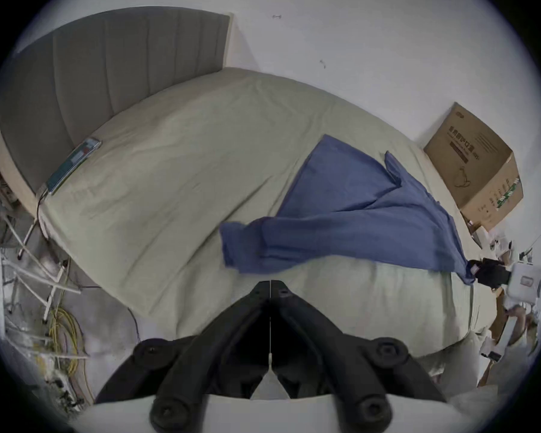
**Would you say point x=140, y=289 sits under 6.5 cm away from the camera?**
no

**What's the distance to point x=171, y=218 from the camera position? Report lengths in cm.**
19.5

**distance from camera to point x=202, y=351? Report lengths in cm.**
4.6

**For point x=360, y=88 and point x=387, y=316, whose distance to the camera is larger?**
point x=360, y=88

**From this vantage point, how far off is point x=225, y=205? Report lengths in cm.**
22.3

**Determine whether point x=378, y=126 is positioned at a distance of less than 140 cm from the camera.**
yes

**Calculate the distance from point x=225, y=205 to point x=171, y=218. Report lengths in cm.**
7.4

